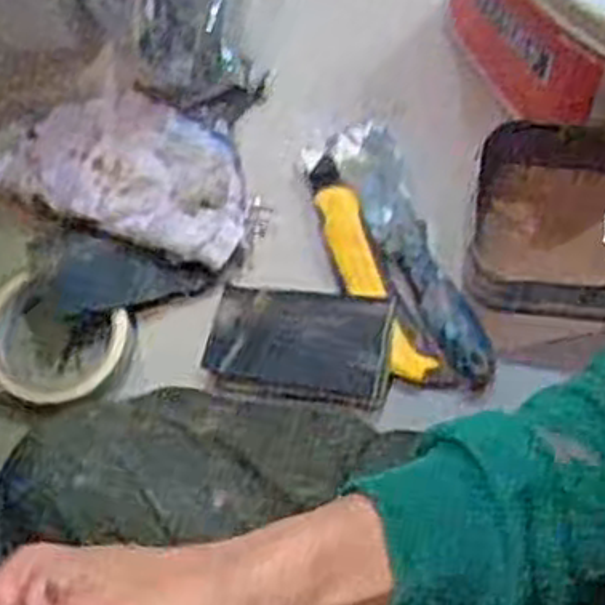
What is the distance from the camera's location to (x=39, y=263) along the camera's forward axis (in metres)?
0.774

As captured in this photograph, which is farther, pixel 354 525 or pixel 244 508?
pixel 244 508

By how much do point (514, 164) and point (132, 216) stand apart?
0.855ft

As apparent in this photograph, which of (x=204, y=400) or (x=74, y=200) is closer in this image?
(x=204, y=400)

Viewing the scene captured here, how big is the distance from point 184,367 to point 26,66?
9.62 inches

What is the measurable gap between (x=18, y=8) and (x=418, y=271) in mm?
325

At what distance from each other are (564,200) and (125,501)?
0.366 metres

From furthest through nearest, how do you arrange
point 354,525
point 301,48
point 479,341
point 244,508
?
1. point 301,48
2. point 479,341
3. point 244,508
4. point 354,525

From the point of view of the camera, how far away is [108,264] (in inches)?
30.60

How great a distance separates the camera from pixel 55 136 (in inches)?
31.85

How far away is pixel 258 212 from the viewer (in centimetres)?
77.5

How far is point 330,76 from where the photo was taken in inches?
32.62

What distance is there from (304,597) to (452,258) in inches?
15.94

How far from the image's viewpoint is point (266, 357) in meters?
0.760

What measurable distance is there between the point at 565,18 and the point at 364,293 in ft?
0.750

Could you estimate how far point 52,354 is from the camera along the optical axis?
0.766 m

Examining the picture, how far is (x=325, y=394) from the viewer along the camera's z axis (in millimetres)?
756

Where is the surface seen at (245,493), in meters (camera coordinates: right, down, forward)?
(-0.030, 0.101, 0.606)

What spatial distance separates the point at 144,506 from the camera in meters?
0.612

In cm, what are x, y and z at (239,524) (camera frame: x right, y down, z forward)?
(-3.3, 11.6, 60.3)

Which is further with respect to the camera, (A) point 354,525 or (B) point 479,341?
(B) point 479,341

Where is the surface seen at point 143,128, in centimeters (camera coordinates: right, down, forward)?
(-11.5, -12.5, 80.9)

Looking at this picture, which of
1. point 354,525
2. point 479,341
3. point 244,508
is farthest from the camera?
point 479,341
